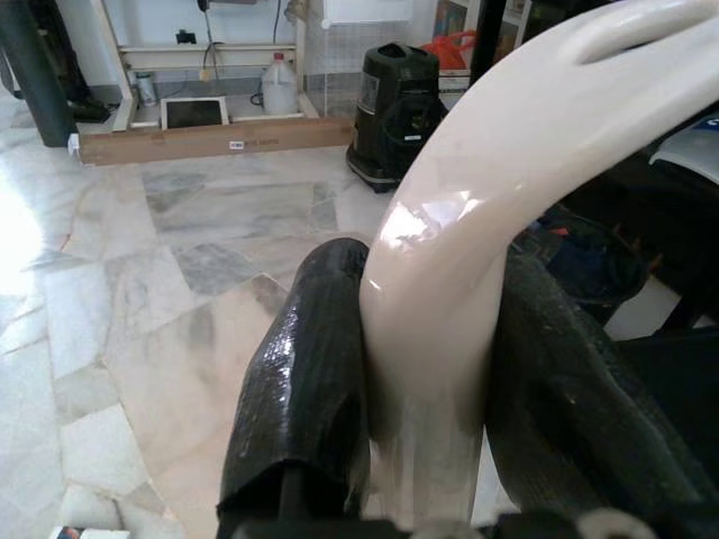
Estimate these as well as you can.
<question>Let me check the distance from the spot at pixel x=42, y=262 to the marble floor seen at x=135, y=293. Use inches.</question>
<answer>11.6 inches</answer>
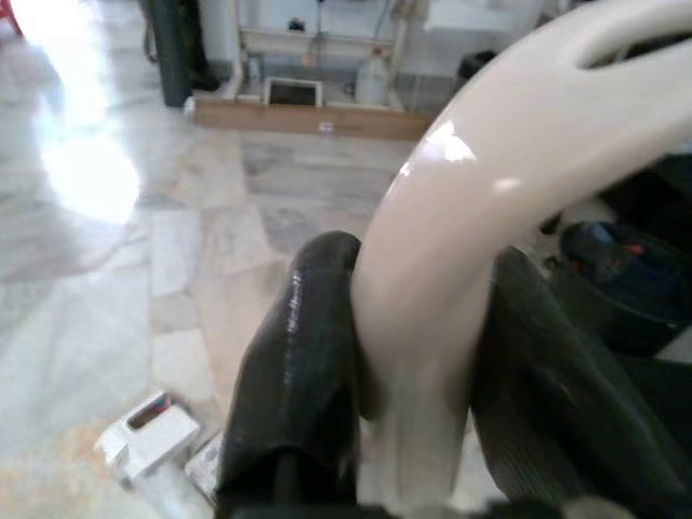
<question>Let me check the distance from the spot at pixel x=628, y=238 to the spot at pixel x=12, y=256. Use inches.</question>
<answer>55.9 inches</answer>
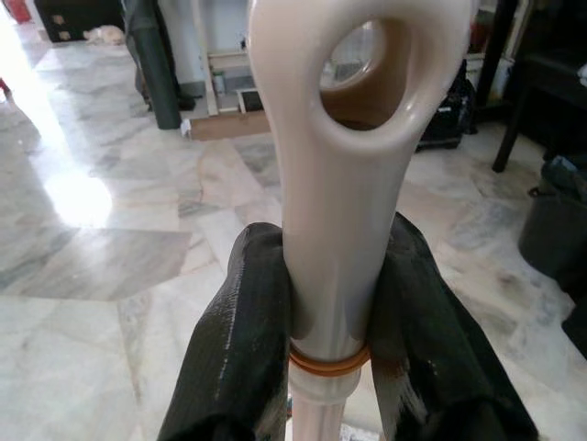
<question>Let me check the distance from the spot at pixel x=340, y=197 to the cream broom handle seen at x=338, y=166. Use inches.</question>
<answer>0.2 inches</answer>
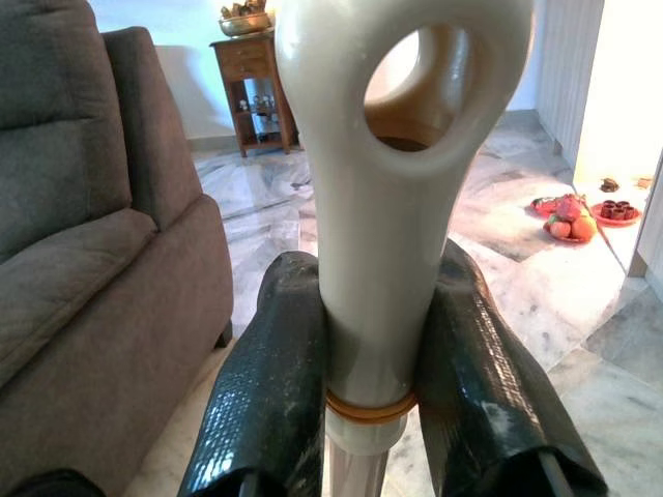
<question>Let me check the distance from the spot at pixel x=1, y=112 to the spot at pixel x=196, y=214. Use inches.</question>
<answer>16.3 inches</answer>
